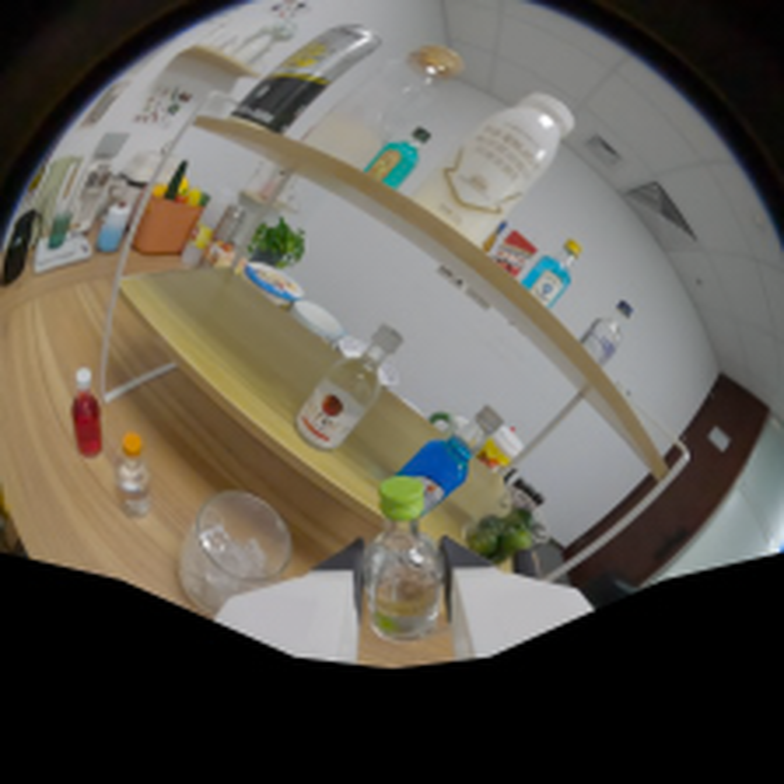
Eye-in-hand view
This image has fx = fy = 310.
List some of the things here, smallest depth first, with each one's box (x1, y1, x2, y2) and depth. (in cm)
1. white bottle: [298, 326, 402, 448], 19.4 cm
2. blue liquid bottle: [396, 406, 504, 514], 20.3 cm
3. clear drinking glass: [178, 490, 290, 616], 20.3 cm
4. teal liquid bottle: [364, 126, 430, 189], 22.5 cm
5. teal liquid bottle: [522, 238, 581, 308], 23.4 cm
6. white bottle: [581, 301, 634, 364], 24.3 cm
7. two-tier wooden shelf: [122, 116, 668, 539], 24.6 cm
8. green potted plant: [248, 217, 304, 266], 120.3 cm

